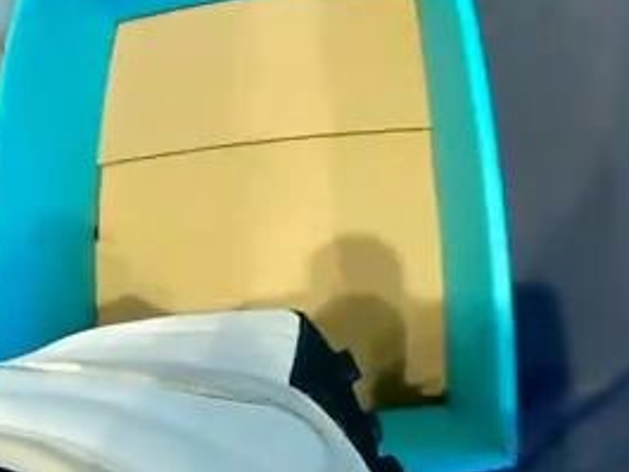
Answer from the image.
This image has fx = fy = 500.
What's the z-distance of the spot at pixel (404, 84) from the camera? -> 15.3 inches
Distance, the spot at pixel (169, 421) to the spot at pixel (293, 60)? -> 14.5 inches
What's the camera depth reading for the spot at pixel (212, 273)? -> 15.1 inches
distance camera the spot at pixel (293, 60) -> 15.9 inches
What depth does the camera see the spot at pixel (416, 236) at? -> 14.6 inches
